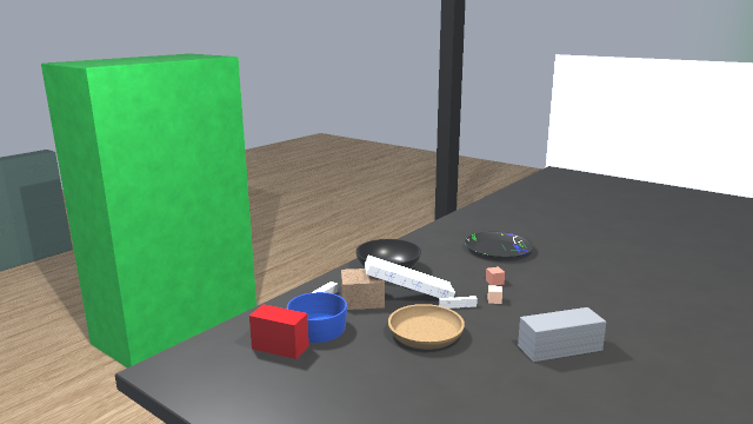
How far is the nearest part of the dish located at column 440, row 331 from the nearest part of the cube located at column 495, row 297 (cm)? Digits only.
10.2
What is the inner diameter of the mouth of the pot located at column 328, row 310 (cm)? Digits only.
9.6
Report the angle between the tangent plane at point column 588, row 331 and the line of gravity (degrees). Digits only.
0
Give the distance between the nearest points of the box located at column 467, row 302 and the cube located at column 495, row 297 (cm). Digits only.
2.6
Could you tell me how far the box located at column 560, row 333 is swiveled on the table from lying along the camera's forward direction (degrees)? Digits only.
75
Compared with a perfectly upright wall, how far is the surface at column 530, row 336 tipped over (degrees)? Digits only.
1
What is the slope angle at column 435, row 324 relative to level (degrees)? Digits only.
1
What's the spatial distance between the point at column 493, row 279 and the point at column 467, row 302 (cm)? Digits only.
11.0
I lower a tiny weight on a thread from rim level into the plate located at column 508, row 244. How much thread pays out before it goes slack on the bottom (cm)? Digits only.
1.1
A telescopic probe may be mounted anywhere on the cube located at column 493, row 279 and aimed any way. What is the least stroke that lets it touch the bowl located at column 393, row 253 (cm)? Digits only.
13.4
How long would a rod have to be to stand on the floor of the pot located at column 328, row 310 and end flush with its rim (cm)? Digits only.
3.9
